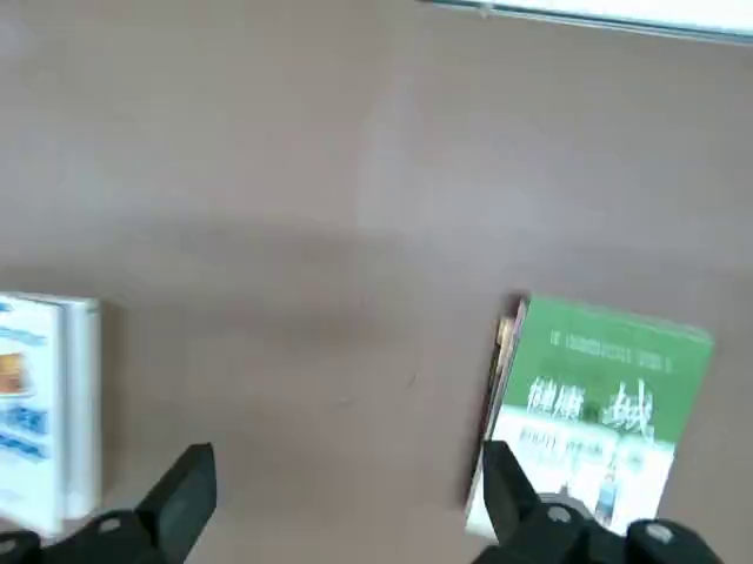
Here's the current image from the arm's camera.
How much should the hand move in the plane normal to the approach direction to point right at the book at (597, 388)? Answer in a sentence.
Aligning the claw with the book at (597, 388) in the end effector's frame takes 21.5 cm to the right and 7.6 cm down.
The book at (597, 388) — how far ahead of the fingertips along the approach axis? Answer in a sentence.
The fingertips would draw level with the book at (597, 388) after a forward move of 26.8 cm.
